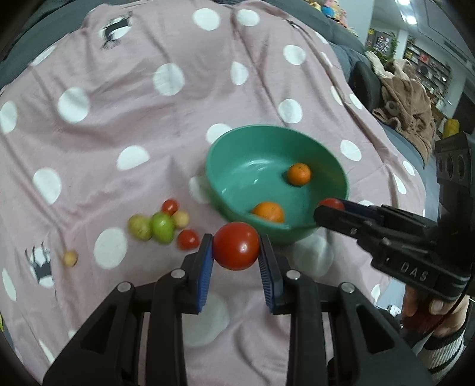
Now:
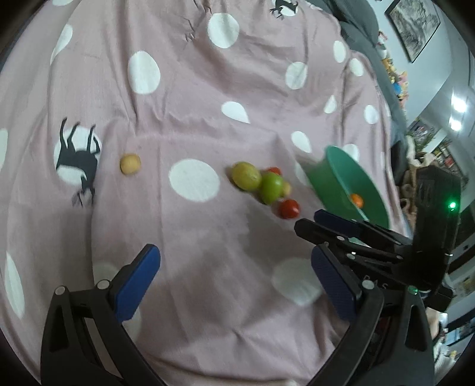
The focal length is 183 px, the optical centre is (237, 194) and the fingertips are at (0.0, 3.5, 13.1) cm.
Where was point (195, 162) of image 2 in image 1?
[107, 231]
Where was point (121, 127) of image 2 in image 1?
[53, 236]
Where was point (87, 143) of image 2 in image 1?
[44, 256]
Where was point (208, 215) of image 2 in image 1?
[124, 275]
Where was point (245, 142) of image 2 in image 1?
[144, 183]
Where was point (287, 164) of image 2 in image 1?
[183, 186]
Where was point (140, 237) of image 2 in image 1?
[89, 310]
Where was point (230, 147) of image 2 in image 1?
[132, 198]
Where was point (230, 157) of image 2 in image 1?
[134, 208]
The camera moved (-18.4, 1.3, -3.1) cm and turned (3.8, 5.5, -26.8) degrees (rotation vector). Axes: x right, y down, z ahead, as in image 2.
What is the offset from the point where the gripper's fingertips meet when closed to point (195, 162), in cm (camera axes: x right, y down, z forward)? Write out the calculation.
Match in image 1: (107, 231)
Lens distortion: too large to triangulate
Depth by eye ≈ 25.1 cm
Right of the camera ≈ -5.9 cm
Down from the camera ≈ -4.6 cm
From the fingertips = (right, down, depth) - fingertips = (-5.9, -4.6, 25.1) - (0.0, 3.5, 13.1) = (-5.9, -8.1, 12.0) cm
Would the fingertips close on that exact spot? no
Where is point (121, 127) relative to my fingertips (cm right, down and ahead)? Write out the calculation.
Match in image 1: (53, 236)
Lens distortion: too large to triangulate
Depth by eye ≈ 18.2 cm
Right of the camera ≈ -14.5 cm
Down from the camera ≈ -8.3 cm
From the fingertips = (right, down, depth) - fingertips = (-14.5, -8.3, 18.2) - (0.0, 3.5, 13.1) = (-14.5, -11.8, 5.1) cm
Would the fingertips close on that exact spot? no
